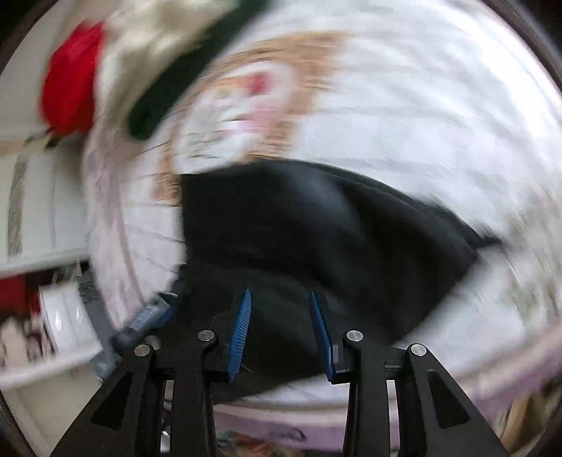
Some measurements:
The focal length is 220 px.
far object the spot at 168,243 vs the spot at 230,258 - the spot at 168,243
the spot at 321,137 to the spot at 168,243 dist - 10.7 inches
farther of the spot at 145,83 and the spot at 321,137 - the spot at 145,83
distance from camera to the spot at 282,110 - 7.3 inches
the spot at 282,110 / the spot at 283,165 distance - 2.4 inches
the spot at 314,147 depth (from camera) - 6.9 inches
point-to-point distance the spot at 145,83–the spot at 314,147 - 14.9 inches
